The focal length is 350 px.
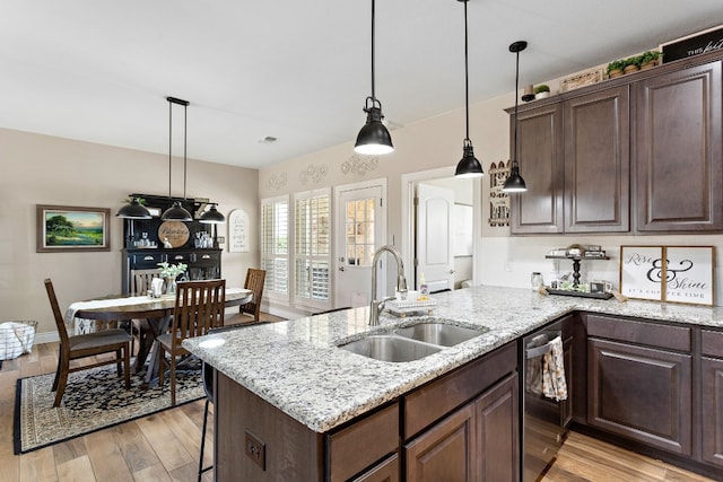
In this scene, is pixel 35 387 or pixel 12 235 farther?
pixel 12 235

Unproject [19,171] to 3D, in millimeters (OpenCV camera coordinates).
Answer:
(-4279, -877, 4402)

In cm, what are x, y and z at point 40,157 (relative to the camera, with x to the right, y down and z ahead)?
(-413, -107, 452)

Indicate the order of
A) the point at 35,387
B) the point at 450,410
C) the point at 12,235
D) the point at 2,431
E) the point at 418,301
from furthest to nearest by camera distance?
the point at 12,235 → the point at 35,387 → the point at 2,431 → the point at 418,301 → the point at 450,410

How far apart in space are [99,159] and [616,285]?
6.23 m

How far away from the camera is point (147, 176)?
17.5 ft

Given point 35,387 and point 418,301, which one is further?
point 35,387

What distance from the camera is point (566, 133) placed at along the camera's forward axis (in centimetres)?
263

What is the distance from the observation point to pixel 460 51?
2.57 m

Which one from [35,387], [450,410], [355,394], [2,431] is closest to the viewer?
[355,394]

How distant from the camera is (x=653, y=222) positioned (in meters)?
2.27

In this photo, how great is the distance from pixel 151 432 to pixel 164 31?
108 inches

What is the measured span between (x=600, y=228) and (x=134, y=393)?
13.0 ft

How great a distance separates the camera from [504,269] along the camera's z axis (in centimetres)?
330

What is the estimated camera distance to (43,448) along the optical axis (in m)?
2.27

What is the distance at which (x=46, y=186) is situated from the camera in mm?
4570

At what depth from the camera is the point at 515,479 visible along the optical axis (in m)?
1.69

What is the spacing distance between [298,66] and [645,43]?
2533 mm

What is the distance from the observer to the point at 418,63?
2768mm

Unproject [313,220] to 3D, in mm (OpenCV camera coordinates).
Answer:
(-752, -318, 5504)

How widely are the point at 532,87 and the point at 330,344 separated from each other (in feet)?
9.35

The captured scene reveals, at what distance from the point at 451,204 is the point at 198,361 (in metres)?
3.60

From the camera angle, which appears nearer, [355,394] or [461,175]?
[355,394]
